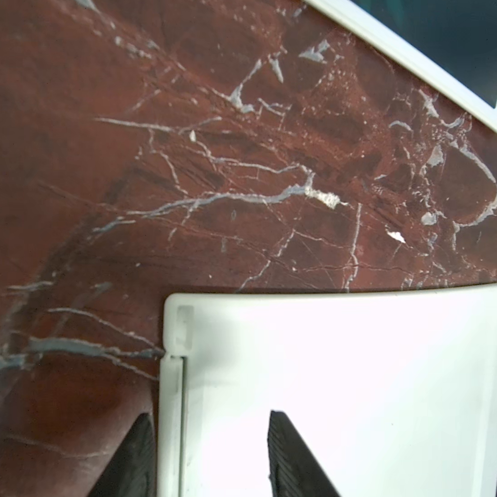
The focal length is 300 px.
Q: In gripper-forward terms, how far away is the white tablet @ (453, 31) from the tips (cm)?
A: 12.4
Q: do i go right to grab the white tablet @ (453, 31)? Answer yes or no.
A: Yes
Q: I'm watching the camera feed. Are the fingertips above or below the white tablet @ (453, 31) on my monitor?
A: Below
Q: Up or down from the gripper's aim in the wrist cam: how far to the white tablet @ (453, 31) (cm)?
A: up: 11.3
